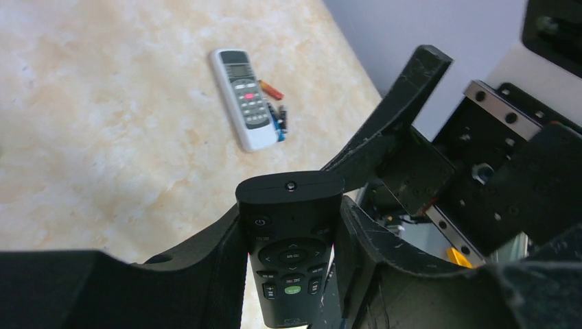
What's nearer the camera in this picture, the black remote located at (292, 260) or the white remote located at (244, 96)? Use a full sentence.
Between the black remote located at (292, 260) and the white remote located at (244, 96), the one closer to the camera is the black remote.
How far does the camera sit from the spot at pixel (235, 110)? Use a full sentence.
The camera is separated from the spot at pixel (235, 110) by 365 mm.
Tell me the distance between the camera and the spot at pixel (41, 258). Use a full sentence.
The range from the camera to the spot at pixel (41, 258) is 33 mm.
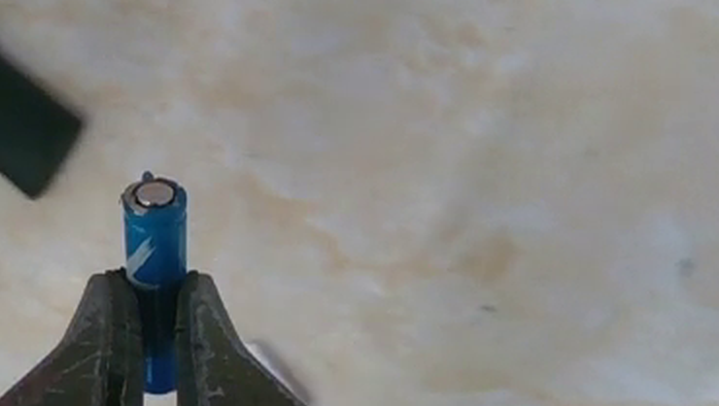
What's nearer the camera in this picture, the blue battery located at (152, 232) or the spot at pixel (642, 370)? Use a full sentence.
Between the blue battery located at (152, 232) and the spot at pixel (642, 370), the one closer to the camera is the blue battery located at (152, 232).
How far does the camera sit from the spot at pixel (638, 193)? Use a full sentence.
The camera is separated from the spot at pixel (638, 193) by 289 mm.
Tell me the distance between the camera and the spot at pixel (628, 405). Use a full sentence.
The range from the camera to the spot at pixel (628, 405) is 290 mm.
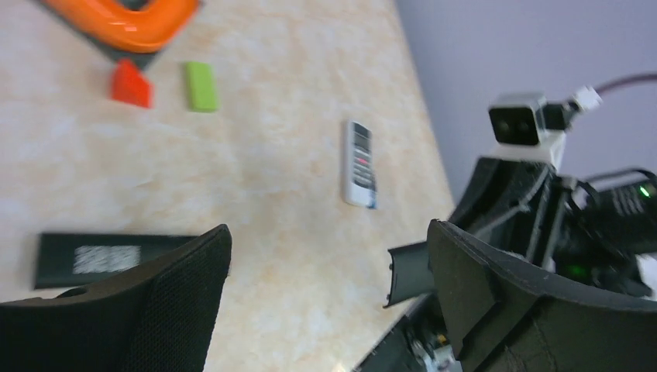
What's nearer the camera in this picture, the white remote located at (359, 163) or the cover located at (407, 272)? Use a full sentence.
Between the white remote located at (359, 163) and the cover located at (407, 272), the one closer to the camera is the cover.
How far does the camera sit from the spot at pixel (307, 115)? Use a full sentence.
The camera is separated from the spot at pixel (307, 115) by 475 mm.
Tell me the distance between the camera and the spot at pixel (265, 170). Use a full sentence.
The range from the camera to the spot at pixel (265, 170) is 404 mm.
